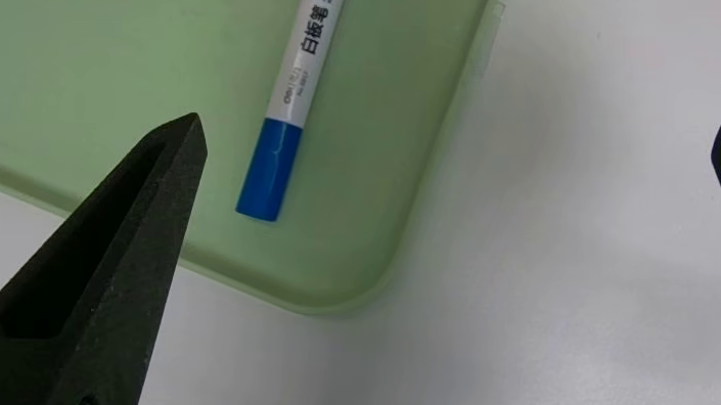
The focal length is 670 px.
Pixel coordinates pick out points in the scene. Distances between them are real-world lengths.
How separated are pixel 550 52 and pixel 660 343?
0.384ft

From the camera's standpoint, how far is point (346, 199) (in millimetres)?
264

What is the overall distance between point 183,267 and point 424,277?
0.097 m

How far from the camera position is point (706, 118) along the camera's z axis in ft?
0.796

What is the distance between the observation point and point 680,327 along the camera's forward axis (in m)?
0.240

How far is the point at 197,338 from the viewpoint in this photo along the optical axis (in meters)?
0.273

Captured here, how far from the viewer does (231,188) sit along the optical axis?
27.3cm

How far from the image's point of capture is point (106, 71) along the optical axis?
0.286m

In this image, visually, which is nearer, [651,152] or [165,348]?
[651,152]

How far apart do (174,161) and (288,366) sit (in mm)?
173

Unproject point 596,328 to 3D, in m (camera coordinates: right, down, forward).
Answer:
(0.088, 0.047, 0.245)

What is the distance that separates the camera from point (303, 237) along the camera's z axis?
266 mm

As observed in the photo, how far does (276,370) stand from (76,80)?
15.0 cm

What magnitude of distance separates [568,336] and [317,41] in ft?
0.483

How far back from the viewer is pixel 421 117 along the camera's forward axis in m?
0.261

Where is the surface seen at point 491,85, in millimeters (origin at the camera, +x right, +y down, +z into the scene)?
(52, -46, 258)

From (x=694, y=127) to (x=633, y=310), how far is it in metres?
0.073

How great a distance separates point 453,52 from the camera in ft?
0.852

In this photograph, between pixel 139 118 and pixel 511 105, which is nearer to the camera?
pixel 511 105

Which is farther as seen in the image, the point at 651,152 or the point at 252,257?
the point at 252,257

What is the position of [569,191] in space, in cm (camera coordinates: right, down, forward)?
(8.0, -0.4, 25.0)
